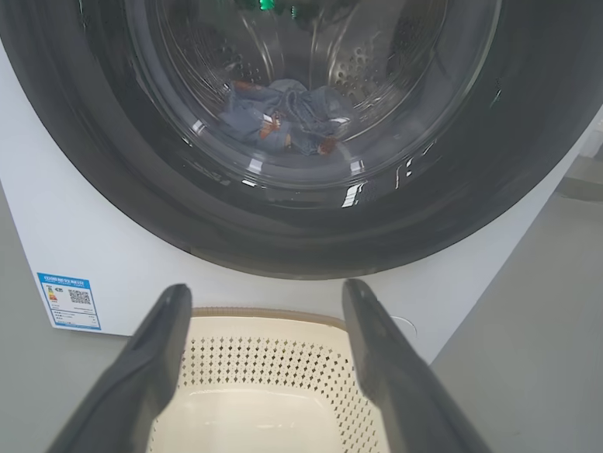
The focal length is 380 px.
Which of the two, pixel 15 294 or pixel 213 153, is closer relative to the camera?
pixel 213 153

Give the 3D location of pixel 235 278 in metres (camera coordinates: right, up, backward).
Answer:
(-0.076, -0.061, -0.442)

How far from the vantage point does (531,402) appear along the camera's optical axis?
1.872ft

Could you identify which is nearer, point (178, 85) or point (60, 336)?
point (178, 85)

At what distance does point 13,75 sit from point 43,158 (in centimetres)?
7.6

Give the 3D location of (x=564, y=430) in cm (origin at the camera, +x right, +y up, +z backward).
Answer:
(36.9, -28.6, -54.1)

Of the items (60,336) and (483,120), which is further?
(60,336)

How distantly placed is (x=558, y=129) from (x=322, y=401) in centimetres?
41.2

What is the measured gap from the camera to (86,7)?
268mm

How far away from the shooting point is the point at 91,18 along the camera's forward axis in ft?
0.894

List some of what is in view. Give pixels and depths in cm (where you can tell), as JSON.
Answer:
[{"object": "blue energy sticker", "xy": [68, 300], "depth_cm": 45.4}, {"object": "clothes", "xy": [282, 115], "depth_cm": 37.7}, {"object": "washing machine", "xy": [13, 209]}, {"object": "cream basket", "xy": [254, 449], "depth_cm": 45.3}]

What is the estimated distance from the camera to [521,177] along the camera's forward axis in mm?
326

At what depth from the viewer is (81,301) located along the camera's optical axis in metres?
0.456

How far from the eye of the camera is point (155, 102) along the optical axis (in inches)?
12.78

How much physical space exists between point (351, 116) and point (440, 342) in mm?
348

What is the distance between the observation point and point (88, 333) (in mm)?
517

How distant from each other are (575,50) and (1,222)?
0.778 m

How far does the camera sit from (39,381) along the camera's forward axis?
1.482 ft
